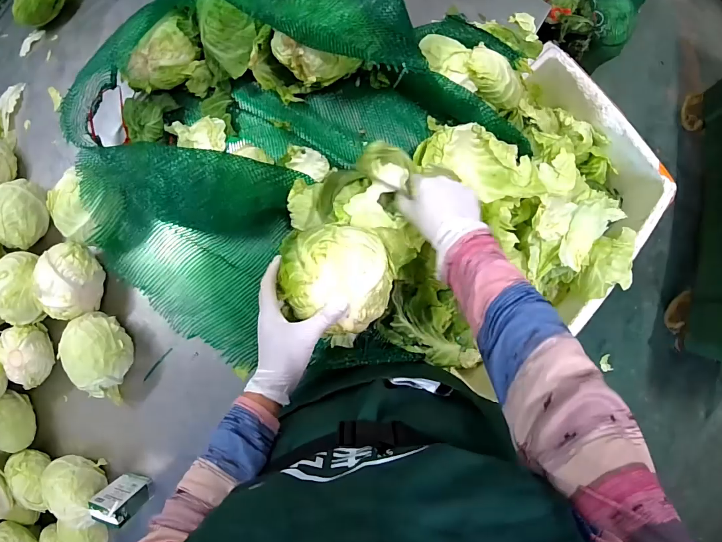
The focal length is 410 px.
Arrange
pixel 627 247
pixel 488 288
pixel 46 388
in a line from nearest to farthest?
pixel 488 288, pixel 46 388, pixel 627 247

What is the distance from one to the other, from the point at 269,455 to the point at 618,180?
0.945 m

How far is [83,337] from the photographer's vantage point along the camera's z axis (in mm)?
483

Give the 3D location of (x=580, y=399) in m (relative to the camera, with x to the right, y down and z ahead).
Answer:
(0.173, 0.105, 0.278)

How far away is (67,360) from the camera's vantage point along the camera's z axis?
47.0 cm

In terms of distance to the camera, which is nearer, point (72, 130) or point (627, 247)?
point (72, 130)

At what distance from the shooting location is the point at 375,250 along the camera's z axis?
47.6 cm

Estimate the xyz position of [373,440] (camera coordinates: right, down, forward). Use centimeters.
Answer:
(1.1, 14.6, 33.0)

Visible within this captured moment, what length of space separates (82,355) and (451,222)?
0.525 meters

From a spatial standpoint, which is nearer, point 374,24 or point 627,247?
point 374,24

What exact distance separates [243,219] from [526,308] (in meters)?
0.380

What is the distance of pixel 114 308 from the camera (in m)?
0.593

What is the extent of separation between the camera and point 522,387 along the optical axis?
336 millimetres

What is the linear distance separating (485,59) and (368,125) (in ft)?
0.696

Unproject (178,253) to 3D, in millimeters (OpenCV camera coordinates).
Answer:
(-237, -20, 493)

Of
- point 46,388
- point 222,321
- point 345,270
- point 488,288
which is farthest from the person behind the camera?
point 46,388

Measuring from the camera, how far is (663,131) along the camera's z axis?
139.4 centimetres

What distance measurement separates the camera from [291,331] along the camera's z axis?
44.1 centimetres

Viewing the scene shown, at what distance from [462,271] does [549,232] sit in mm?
224

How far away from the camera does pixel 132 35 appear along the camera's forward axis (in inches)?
18.66

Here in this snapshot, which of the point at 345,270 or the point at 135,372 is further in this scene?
the point at 135,372

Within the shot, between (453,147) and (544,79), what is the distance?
44.7 centimetres

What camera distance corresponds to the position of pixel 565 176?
603 mm
